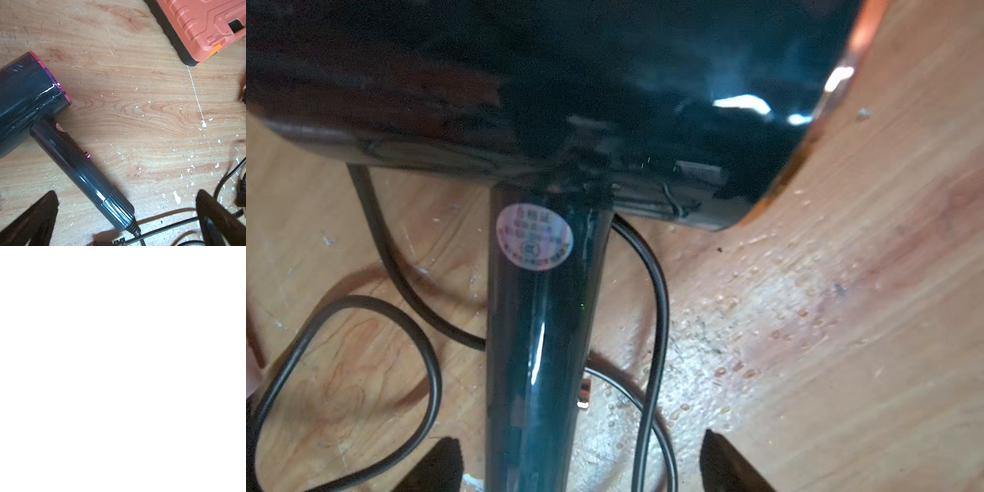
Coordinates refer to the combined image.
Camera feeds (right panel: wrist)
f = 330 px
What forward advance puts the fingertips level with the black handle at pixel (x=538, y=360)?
0.8 centimetres
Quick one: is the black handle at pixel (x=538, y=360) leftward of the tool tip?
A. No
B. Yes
B.
